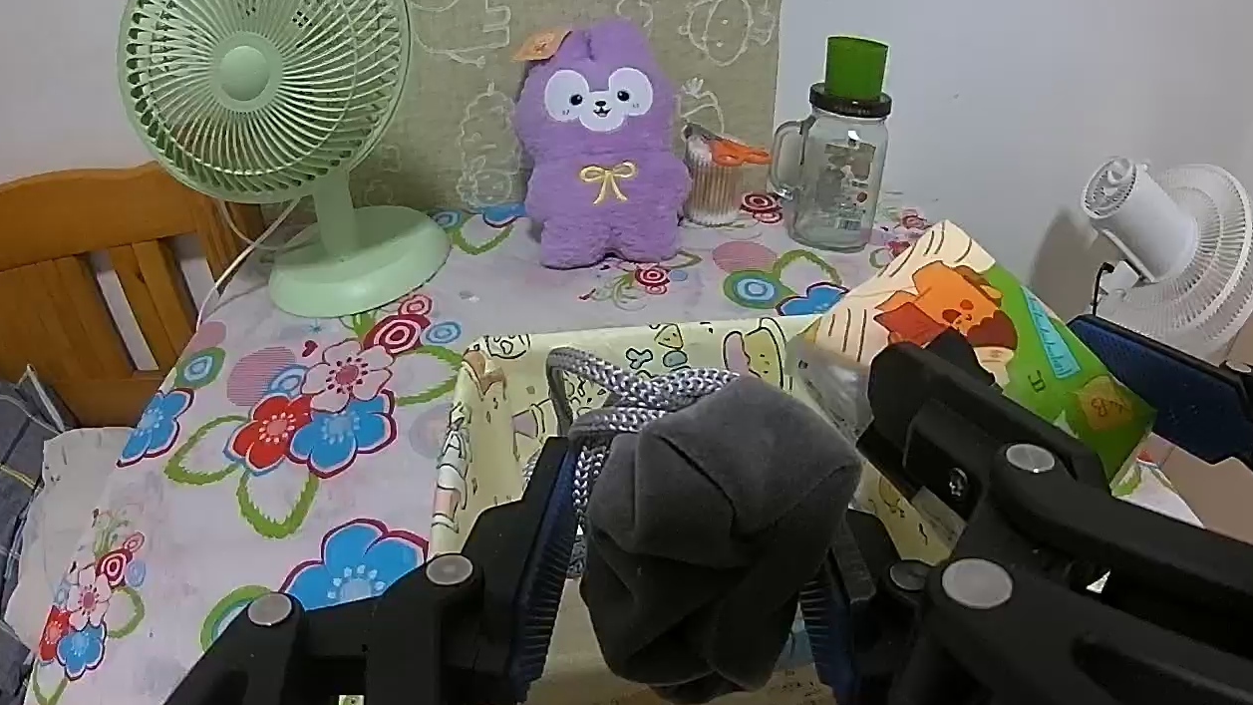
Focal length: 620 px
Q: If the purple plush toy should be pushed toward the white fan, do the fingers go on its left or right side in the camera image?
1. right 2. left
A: 2
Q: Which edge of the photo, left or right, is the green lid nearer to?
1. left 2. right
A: 2
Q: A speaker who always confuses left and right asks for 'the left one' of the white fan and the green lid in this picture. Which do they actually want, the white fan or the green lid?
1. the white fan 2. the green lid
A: 1
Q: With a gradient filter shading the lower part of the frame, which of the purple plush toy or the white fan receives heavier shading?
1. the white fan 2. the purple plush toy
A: 1
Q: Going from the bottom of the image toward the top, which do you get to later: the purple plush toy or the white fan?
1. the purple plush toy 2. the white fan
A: 1
